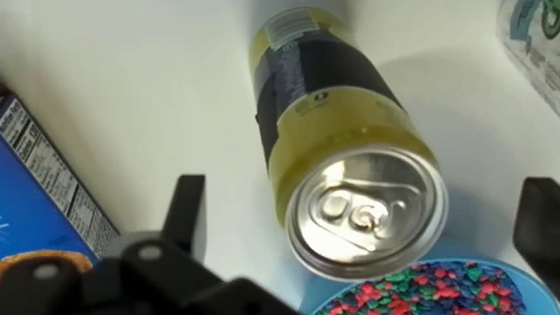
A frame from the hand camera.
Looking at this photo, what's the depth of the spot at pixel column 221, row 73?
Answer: around 312 millimetres
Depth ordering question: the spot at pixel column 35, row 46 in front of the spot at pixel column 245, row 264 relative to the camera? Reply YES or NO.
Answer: YES
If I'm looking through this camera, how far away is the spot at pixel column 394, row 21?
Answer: around 310 millimetres
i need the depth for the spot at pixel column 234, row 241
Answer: around 375 millimetres
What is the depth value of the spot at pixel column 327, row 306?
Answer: around 347 millimetres
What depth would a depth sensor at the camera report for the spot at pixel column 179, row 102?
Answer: around 318 millimetres
